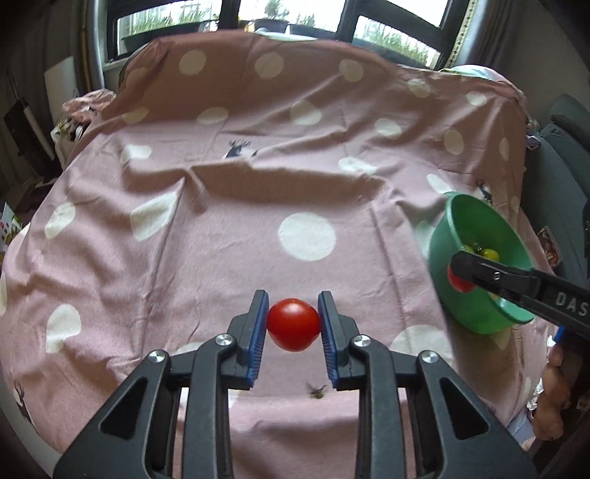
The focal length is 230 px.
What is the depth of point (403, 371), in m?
0.065
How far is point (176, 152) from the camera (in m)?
0.320
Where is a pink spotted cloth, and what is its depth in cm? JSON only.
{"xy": [228, 257], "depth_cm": 23.1}
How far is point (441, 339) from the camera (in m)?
0.171
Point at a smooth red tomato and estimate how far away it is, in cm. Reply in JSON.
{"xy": [293, 324], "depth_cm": 10.8}
